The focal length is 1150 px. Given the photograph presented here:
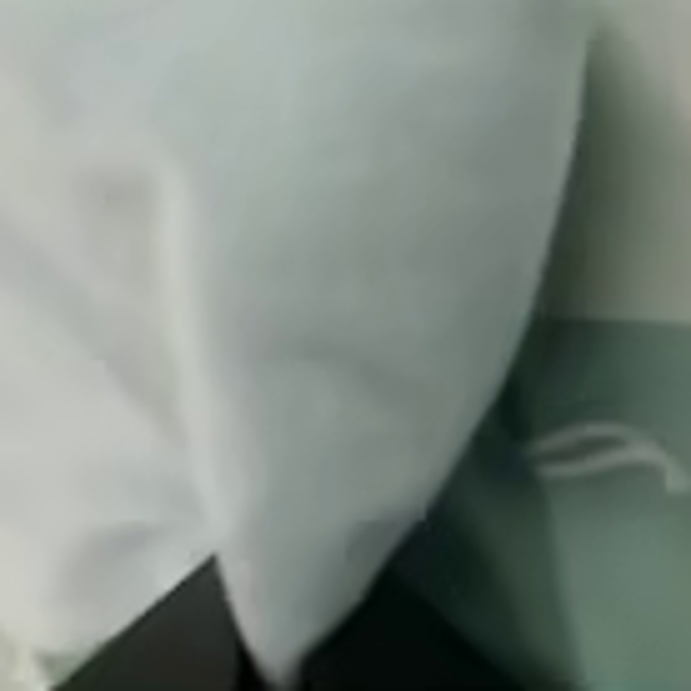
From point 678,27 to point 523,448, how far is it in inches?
2.58

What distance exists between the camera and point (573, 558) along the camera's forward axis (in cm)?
16.9

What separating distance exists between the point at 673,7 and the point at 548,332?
4.7 centimetres

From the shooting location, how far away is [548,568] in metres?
0.174

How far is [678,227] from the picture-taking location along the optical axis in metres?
0.137

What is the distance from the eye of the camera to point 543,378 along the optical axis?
0.161 m

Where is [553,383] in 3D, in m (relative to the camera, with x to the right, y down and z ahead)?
(0.028, 0.005, 0.160)

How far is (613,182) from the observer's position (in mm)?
142

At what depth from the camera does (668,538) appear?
15.6 cm

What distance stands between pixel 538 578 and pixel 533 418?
2.7 centimetres

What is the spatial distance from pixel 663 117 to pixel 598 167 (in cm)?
1.2

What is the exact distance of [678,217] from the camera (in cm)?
13.7

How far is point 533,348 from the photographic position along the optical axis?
16.0 centimetres

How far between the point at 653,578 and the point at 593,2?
0.077 metres

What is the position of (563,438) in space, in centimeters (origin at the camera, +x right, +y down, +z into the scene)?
(3.0, 1.3, 16.3)

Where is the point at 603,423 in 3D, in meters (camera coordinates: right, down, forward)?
(0.034, 0.010, 0.156)

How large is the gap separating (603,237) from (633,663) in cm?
6.4

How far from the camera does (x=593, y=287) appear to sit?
149mm
